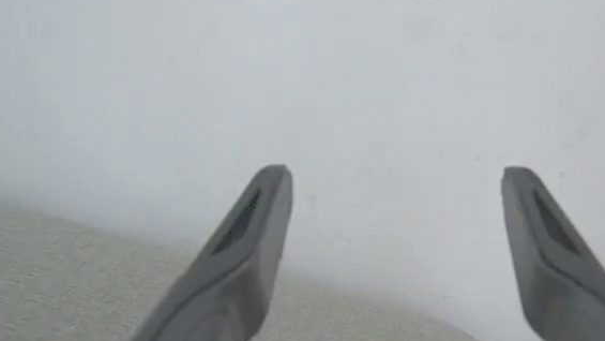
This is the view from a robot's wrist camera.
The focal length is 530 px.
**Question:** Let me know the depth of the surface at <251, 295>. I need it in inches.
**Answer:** Approx. 3.4 in

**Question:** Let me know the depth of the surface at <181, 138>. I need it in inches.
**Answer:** Approx. 17.1 in

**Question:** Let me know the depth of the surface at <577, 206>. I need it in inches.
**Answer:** Approx. 16.2 in

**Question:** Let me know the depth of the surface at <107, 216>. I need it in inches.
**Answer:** Approx. 19.0 in

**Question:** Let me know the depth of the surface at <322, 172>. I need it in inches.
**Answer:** Approx. 17.0 in

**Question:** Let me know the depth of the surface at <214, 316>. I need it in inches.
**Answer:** Approx. 3.1 in

